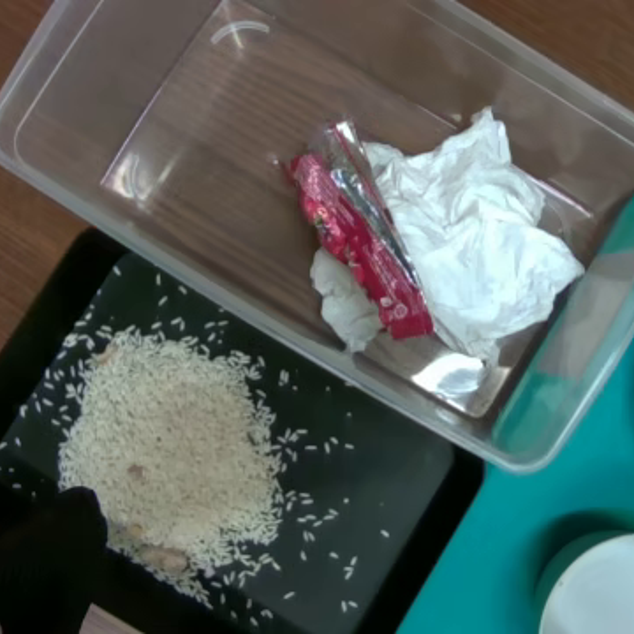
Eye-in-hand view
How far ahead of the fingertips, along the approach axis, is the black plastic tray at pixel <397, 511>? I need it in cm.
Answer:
About 20.1 centimeters.
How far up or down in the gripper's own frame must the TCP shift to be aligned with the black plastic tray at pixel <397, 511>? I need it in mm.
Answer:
196 millimeters down.
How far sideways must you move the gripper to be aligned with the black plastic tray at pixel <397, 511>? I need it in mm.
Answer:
10 millimeters right.
